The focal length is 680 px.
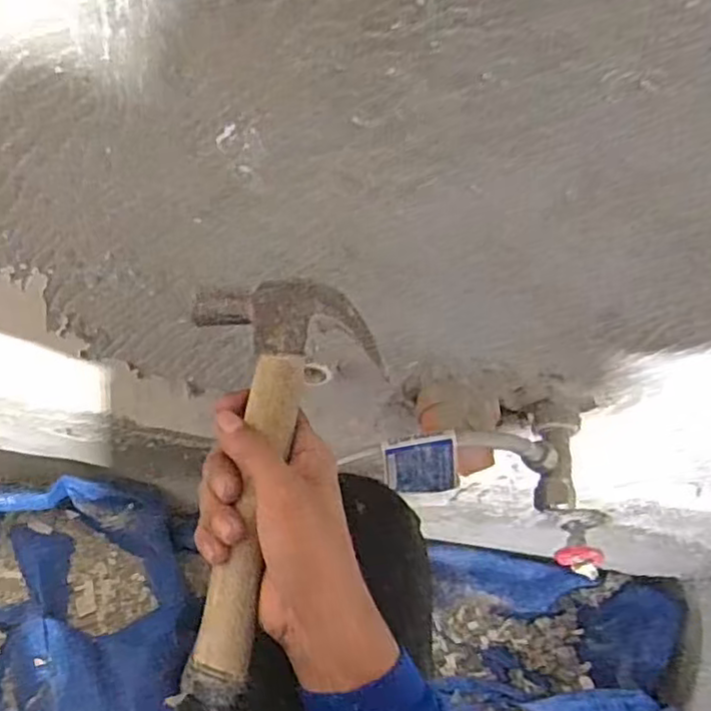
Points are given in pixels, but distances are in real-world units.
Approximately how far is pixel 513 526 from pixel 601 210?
508 millimetres

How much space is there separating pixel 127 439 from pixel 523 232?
0.47m

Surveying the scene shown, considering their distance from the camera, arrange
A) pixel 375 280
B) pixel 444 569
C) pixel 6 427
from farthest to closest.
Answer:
pixel 444 569
pixel 6 427
pixel 375 280

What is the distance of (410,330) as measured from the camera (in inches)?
21.43

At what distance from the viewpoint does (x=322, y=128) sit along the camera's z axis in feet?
1.29

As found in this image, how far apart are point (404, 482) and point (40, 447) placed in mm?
457

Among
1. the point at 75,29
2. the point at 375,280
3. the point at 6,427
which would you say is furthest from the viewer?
the point at 6,427

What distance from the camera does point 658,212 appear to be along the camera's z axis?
440 millimetres

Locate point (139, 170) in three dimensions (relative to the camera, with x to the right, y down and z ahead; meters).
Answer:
(-0.132, -0.109, 0.413)

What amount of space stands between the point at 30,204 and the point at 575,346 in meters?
0.39

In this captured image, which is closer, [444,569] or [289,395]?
[289,395]

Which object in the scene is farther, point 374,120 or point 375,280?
point 375,280

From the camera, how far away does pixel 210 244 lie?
0.47 m

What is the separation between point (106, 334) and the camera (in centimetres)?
56.1

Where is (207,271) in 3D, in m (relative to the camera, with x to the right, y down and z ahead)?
(-0.108, -0.057, 0.489)

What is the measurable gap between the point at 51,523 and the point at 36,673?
20.0 cm

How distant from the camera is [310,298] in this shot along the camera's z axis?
400 mm

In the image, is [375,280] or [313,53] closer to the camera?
[313,53]

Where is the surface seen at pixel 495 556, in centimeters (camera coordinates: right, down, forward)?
(17.1, 26.6, 91.7)

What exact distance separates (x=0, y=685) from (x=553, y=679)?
2.343 ft

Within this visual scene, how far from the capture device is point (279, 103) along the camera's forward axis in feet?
1.24

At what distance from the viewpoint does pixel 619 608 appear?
936mm

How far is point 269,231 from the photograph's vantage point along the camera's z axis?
456mm
